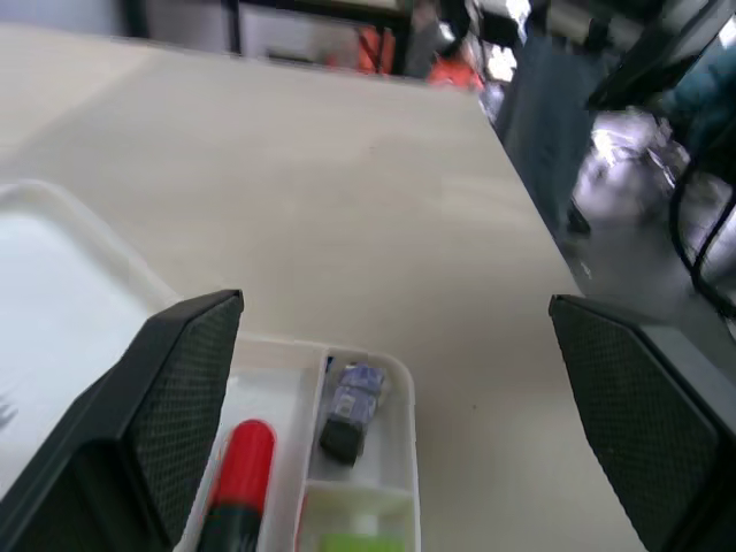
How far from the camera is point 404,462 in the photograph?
168 mm

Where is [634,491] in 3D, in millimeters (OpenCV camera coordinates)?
(43, 34, 71)

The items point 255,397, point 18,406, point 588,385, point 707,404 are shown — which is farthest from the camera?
point 255,397

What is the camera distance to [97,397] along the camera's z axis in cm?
6.1

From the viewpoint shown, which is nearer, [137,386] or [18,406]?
[137,386]

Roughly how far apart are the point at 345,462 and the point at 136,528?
112 mm

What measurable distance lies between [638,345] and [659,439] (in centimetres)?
1.4

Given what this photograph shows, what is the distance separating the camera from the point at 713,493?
5.8 cm

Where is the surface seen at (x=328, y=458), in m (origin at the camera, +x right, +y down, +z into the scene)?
(-0.014, 0.068, 0.170)

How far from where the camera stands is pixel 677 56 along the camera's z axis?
16.0 cm

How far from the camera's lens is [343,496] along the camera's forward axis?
15.0 cm

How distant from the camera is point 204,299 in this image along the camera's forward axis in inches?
3.64

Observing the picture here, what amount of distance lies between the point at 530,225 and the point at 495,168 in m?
0.11

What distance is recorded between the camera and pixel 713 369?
0.07m

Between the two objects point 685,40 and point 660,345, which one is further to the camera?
point 685,40

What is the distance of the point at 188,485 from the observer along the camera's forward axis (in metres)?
0.07

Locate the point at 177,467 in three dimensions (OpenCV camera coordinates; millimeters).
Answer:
(-29, 29, 69)

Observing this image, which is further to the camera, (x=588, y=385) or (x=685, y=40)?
(x=685, y=40)

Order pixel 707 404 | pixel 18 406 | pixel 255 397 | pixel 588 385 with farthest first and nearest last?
pixel 255 397 > pixel 18 406 > pixel 588 385 > pixel 707 404

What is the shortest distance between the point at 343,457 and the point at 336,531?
1.01 inches

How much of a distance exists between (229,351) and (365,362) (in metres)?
0.11

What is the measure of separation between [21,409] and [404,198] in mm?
270

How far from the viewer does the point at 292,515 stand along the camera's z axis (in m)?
0.15
